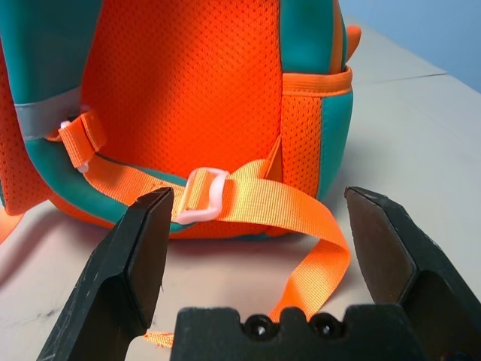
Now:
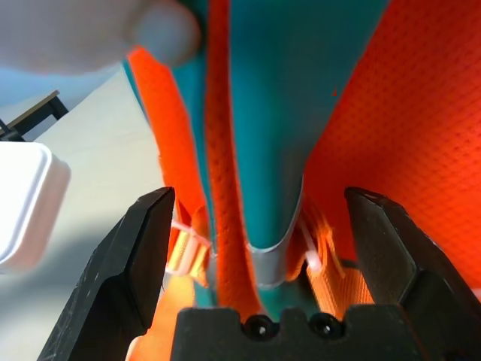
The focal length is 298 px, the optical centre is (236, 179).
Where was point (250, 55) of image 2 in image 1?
out of view
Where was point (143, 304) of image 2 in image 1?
on the gripper
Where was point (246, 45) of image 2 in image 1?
out of view
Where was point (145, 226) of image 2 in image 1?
on the gripper
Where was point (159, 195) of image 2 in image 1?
on the gripper
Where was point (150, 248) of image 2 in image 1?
on the gripper
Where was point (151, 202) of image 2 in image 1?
on the gripper
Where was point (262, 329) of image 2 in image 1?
on the gripper
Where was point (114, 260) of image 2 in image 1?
on the gripper
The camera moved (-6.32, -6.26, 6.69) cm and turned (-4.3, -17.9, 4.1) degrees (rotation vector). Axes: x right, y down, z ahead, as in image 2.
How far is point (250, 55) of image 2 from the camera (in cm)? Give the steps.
Same point in image 1: out of view, so can't triangulate
Depth ≈ 8.0 cm
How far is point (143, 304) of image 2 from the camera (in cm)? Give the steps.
Same point in image 1: it moves with the camera, so can't triangulate
Depth ≈ 8.0 cm
